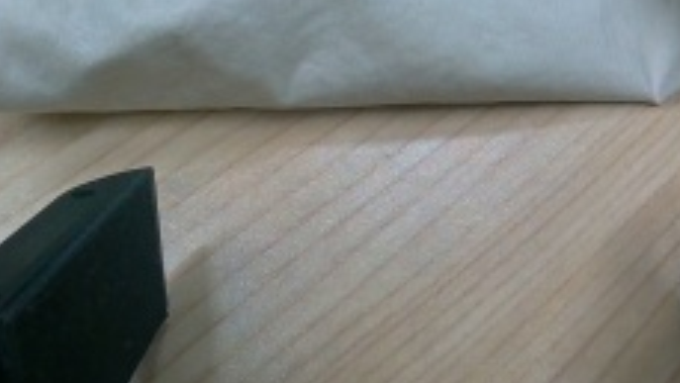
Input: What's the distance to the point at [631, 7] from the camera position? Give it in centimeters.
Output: The depth is 11.7 cm.
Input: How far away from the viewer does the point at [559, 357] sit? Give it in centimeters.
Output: It's 9.6 cm away.
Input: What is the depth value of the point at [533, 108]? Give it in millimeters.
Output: Its depth is about 115 mm.
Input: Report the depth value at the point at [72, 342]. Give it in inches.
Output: 2.7 in.
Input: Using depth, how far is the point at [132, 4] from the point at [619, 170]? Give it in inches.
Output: About 3.4 in apart.
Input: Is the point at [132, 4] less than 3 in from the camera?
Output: no
